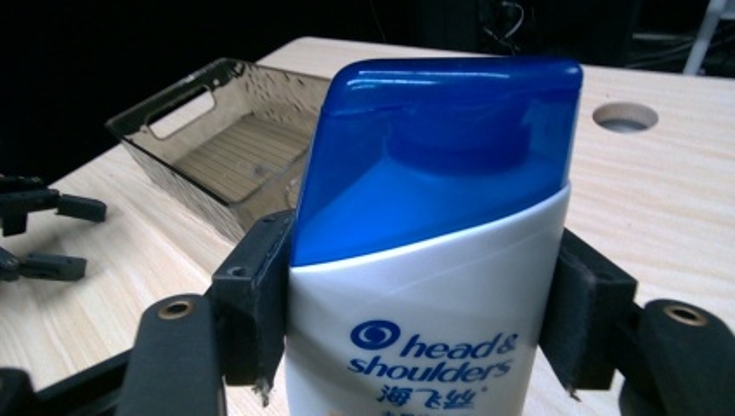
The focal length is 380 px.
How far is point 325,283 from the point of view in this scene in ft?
0.239

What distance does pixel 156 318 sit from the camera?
2.47 inches

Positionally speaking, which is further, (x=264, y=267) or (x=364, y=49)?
(x=364, y=49)

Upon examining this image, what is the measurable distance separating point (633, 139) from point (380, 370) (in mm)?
336

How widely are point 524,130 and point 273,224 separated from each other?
59 millimetres

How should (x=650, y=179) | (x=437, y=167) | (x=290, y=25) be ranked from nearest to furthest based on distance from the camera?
(x=437, y=167)
(x=650, y=179)
(x=290, y=25)

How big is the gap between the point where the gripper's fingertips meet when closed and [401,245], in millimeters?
44

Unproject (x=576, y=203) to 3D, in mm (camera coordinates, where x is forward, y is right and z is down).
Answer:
(279, 156, -3)

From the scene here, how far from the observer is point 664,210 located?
0.257 meters

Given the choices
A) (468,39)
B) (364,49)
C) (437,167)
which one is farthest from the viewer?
(468,39)

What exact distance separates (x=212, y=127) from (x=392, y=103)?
0.464 metres

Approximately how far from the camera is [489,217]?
2.63 inches

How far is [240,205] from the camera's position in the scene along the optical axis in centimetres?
24.1

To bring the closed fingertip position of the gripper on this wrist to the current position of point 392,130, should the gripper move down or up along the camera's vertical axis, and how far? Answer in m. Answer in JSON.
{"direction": "up", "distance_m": 0.020}

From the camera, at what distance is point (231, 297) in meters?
0.068

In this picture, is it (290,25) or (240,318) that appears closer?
(240,318)

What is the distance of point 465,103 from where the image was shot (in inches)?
2.45

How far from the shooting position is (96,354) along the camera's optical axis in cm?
27.9

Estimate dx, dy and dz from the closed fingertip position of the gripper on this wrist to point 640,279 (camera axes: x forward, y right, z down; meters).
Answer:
(0.114, 0.157, 0.037)

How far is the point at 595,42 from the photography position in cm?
137.3

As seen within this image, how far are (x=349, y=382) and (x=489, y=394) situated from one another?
0.030 meters

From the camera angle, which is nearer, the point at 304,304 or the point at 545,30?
the point at 304,304

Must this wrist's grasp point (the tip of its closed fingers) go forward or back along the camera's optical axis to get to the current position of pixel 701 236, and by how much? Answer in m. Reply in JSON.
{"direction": "forward", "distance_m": 0.125}

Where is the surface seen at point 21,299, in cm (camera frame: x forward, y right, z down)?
(34.5, -31.8, 8.4)

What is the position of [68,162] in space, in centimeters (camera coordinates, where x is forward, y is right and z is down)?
(90.4, -72.2, -11.1)

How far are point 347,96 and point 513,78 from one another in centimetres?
2.8
